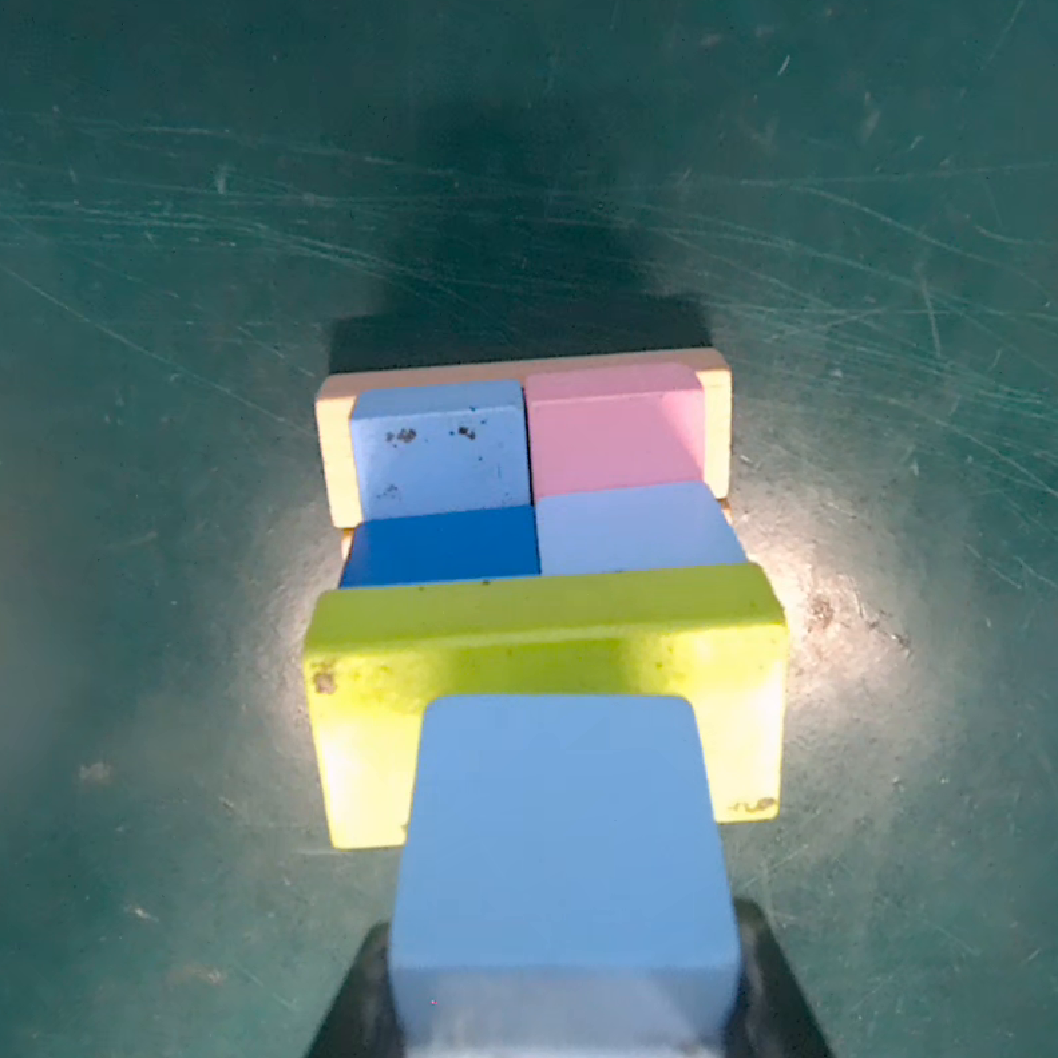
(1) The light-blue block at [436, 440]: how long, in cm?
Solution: About 2.9 centimeters.
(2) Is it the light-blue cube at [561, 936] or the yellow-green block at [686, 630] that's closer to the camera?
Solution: The light-blue cube, by the look of it.
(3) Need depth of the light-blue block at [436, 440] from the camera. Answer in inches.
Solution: Approximately 5.9 inches.
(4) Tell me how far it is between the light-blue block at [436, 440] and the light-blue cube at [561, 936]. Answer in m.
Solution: It's about 0.084 meters.
